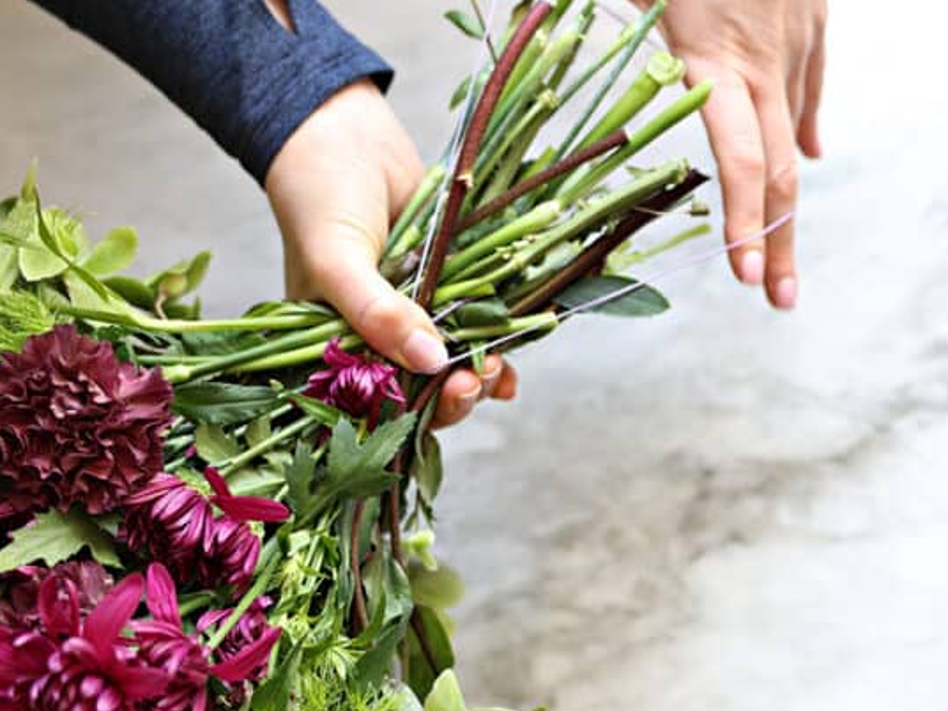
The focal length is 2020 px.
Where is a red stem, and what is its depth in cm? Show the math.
Position in the image: (473, 149)
Edges: (418, 305), (542, 0)
Apparent span = sqrt((542 - 418)^2 + (305 - 0)^2) = 329 px
True span: about 11.9 cm
Depth = focal length * true span / apparent span = 2020 * 11.9 / 329 = 73.1 cm
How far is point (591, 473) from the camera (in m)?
0.917
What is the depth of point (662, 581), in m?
0.910
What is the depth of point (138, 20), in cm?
77.1
